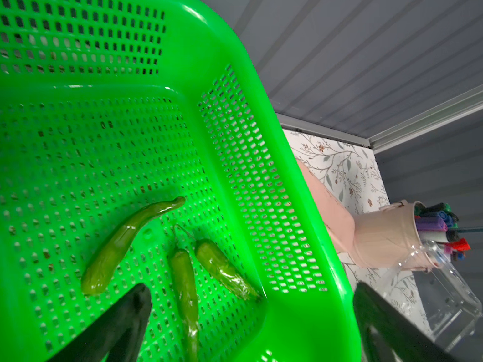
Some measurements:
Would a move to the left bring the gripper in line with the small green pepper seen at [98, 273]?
yes
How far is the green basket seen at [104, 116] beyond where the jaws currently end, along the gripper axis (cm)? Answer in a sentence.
Along the gripper's pointing direction, the green basket lies ahead of the fingertips by 15.5 cm.
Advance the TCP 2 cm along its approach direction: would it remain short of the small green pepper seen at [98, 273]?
yes
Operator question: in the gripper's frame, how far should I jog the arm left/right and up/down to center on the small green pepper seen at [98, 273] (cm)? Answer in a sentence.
The in-plane displacement from the gripper axis to the small green pepper seen at [98, 273] amounts to 11.9 cm to the left and 5.3 cm down.
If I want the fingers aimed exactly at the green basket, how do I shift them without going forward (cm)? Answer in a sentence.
Before approaching the green basket, the arm must first move 14.7 cm to the left and 4.0 cm up.
